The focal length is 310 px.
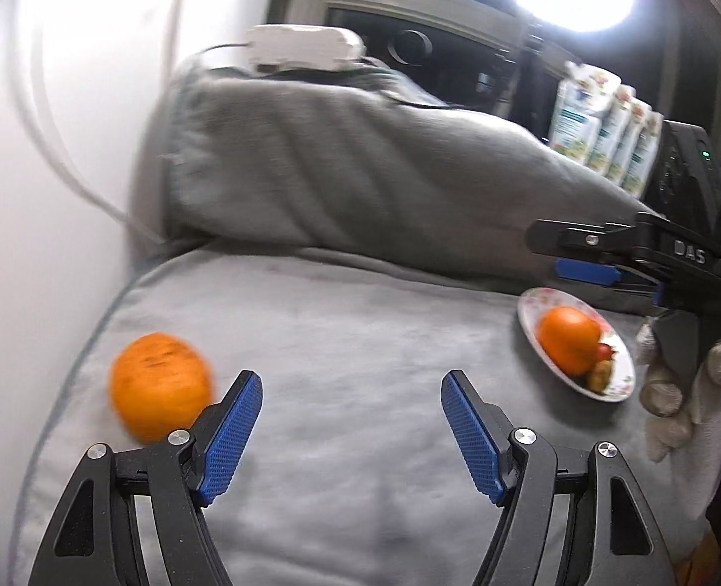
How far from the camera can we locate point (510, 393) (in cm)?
24.5

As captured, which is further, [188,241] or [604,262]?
[188,241]

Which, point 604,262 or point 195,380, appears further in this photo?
point 195,380

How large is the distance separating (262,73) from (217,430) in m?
0.375

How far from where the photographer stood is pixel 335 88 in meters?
0.254

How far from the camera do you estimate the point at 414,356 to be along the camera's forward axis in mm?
263

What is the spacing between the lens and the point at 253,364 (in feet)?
0.731

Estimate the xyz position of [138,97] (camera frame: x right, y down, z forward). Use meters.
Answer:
(-0.212, -0.189, 0.193)

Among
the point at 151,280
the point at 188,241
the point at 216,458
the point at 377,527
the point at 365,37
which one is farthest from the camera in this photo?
the point at 365,37

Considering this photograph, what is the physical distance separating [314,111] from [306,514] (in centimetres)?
32.4

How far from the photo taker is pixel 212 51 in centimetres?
25.0

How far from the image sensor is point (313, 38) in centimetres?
23.7

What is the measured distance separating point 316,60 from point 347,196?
0.515 ft

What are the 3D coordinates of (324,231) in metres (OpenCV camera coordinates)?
(-0.040, -0.068, 0.334)

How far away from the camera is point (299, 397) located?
209 mm

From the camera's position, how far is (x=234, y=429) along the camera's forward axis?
3.34 inches

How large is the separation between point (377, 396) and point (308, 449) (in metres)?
0.069

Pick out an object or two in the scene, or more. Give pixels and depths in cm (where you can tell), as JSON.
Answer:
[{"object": "white power strip", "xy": [303, 51], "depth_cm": 24.9}, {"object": "big grey back cushion", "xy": [358, 171], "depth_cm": 28.7}, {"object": "white wall", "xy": [33, 186]}, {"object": "floral plate", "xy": [624, 361]}, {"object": "loose mandarin", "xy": [160, 385], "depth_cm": 14.0}]
